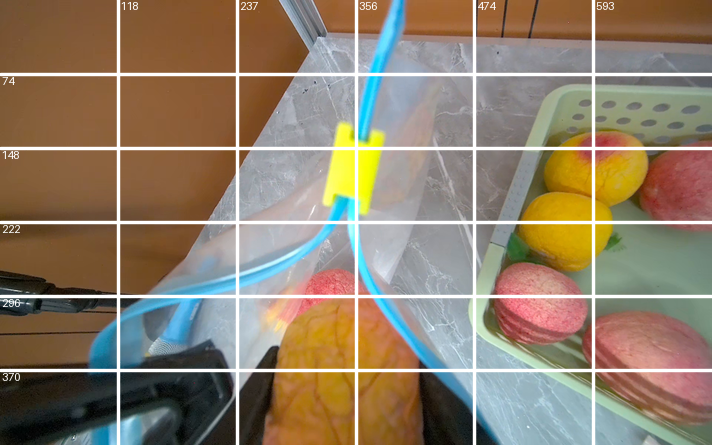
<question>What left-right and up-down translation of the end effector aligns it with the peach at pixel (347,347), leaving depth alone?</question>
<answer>Left by 0 cm, up by 2 cm.</answer>
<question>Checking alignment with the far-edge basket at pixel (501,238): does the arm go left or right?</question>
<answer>Right.</answer>
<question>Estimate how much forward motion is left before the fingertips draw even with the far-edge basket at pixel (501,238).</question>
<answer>About 10 cm.</answer>
